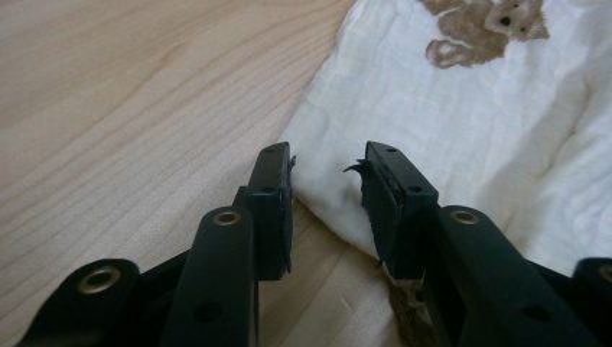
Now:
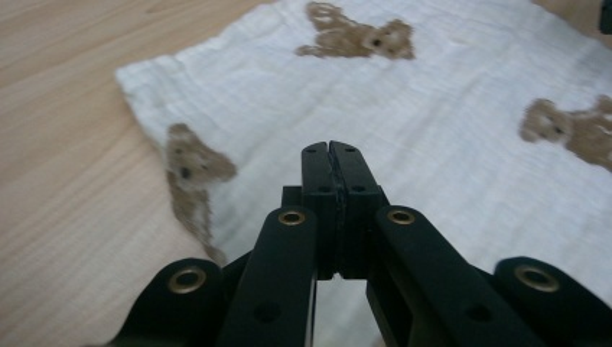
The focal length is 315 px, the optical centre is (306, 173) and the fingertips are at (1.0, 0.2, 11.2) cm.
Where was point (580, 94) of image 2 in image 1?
out of view
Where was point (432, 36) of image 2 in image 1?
[563, 2]
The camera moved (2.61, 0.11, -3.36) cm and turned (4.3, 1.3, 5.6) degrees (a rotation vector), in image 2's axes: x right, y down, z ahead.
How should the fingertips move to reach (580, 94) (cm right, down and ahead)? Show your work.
In image 1: out of view, so can't triangulate
Estimated depth ≈ 21.3 cm
Right of the camera ≈ 18.8 cm
Down from the camera ≈ -5.4 cm
From the fingertips = (right, down, depth) − fingertips = (18.8, -5.4, 21.3) − (1.0, 0.2, 11.2) = (17.8, -5.6, 10.1) cm
Between the fingers? no
